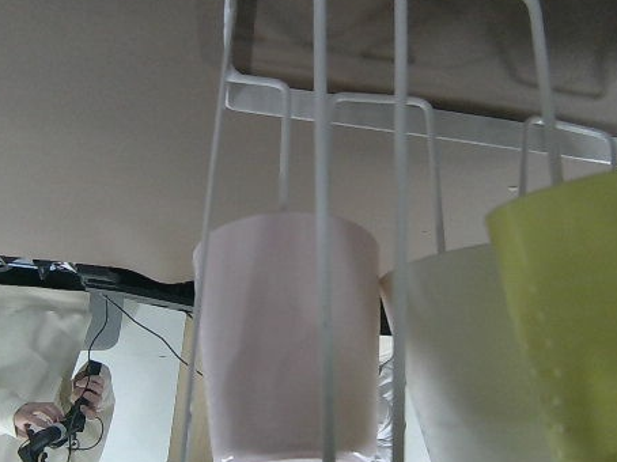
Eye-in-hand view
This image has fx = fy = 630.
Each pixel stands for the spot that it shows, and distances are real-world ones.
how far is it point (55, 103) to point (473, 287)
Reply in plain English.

distance from point (55, 103) to point (473, 287) is roughly 0.23 m

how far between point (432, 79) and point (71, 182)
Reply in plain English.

The Euclidean distance from point (432, 79) to point (71, 182) measures 0.28 m.

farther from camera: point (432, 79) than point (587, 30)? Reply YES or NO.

YES

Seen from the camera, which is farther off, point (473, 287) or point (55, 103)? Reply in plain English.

Between point (473, 287) and point (55, 103), the more distant from the lens is point (55, 103).

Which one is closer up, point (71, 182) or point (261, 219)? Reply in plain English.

Looking at point (71, 182) and point (261, 219), the camera sits closer to point (261, 219).

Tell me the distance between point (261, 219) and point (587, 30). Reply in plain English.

The distance of point (261, 219) from point (587, 30) is about 0.13 m.

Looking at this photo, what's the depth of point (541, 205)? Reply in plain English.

Relative to the camera, point (541, 205) sits at a depth of 0.15 m.

